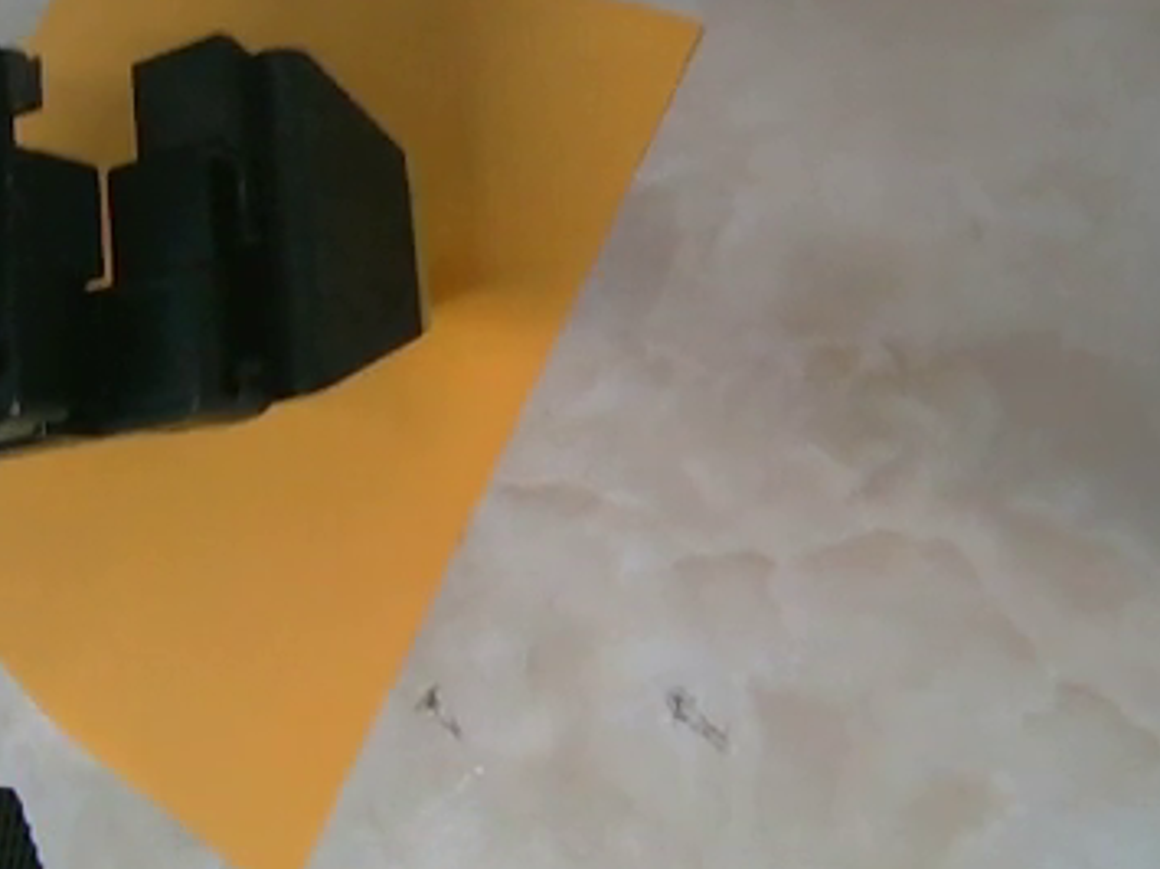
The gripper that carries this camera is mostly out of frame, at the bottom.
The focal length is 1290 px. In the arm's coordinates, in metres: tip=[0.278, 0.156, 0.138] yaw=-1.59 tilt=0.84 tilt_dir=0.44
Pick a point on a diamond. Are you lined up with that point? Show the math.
Diamond: pixel (259, 579)
Spot straight below the gripper: (1006, 786)
Gap right in the picture ≈ -0.155 m
Gap up in the picture ≈ 0.040 m
Picture right, in the arm's axes = (cos(yaw), sin(yaw)) = (cos(-1.59), sin(-1.59)) = (-0.019, -1.000)
Picture up, in the arm's axes = (-sin(yaw), cos(yaw)) = (1.000, -0.019)
Move = gap right * picture right + gap up * picture up = -0.155 * (-0.019, -1.000) + 0.040 * (1.000, -0.019) = (0.043, 0.154) m
Target = tip + move = (0.278, 0.156) + (0.043, 0.154) = (0.321, 0.310) m
Distance to move = sqrt(0.043^2 + 0.154^2) = 0.160 m
Lined up (within 0.02 m)? 0.160 >= 0.02, so no
